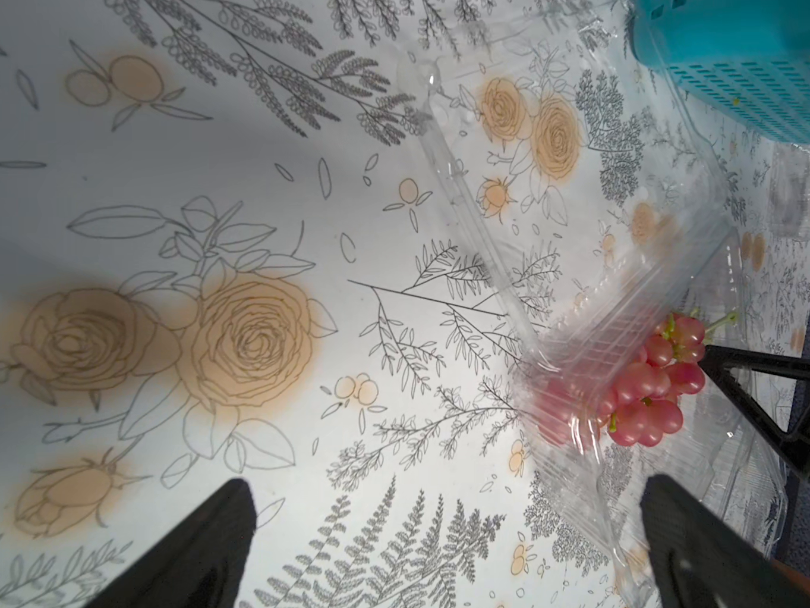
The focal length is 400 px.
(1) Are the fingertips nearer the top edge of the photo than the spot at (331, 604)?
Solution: Yes.
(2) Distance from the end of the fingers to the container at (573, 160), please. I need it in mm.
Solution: The container at (573, 160) is 185 mm away.
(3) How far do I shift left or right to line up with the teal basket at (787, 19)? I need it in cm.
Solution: Roughly 15 cm to the right.
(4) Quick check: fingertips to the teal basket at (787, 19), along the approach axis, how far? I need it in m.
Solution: About 0.14 m along the axis.
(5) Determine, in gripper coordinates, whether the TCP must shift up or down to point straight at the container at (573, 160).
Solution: It's up.
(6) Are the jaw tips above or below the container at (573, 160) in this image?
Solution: In the image, the jaw tips are below the container at (573, 160).
